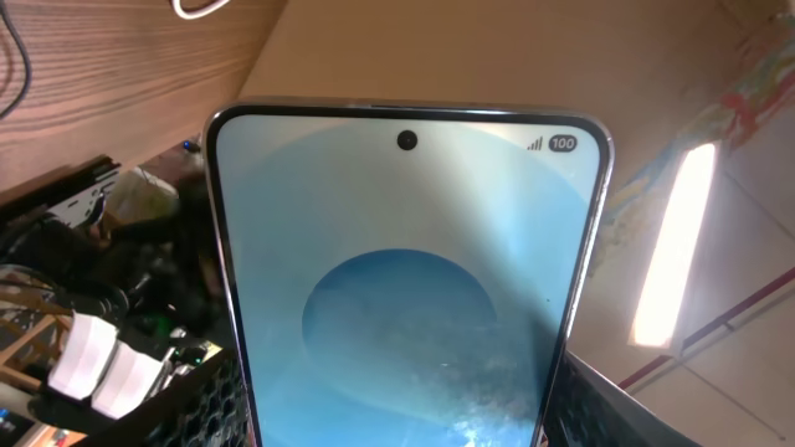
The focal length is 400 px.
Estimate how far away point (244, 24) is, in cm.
66.0
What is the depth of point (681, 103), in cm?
78.2
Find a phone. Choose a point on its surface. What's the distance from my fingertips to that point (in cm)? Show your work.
Where the fingertips would meet: pixel (394, 367), depth ≈ 9.5 cm
Phone: pixel (406, 215), depth ≈ 7.5 cm
Forward = object depth - fingertip depth = 7.5 - 9.5 = -2.0 cm
Right of the fingertips ≈ 0.3 cm
Down from the fingertips ≈ -3.5 cm
Distance = √(forward² + right² + down²) = √((-2.0)² + 0.3² + (-3.5)²) = 4.0 cm
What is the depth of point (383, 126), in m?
0.07
